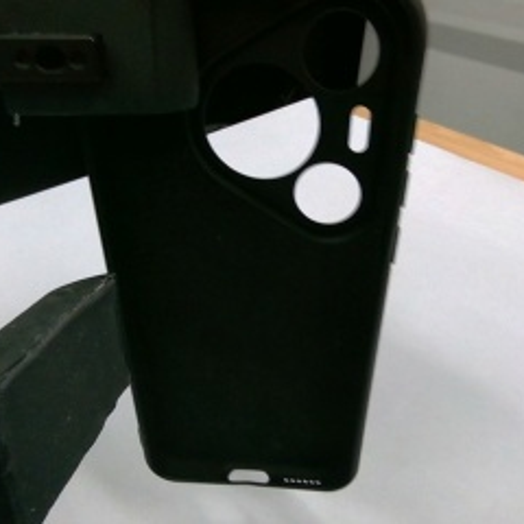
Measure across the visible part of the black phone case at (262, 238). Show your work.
Real size ≈ 8.1 cm
Opposite edges: (101, 229), (393, 246)
Size in the image = sqrt((393 - 101)^2 + (246 - 229)^2) = 292 px
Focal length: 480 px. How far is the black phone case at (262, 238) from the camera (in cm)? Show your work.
Depth = focal length * real size / size in the image = 480 * 8.1 / 292 = 13.3 cm
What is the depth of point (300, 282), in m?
0.14
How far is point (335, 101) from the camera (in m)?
0.11
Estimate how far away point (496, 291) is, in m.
0.32
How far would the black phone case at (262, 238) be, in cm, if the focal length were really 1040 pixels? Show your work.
Depth = focal length * real size / size in the image = 1040 * 8.1 / 292 = 28.8 cm
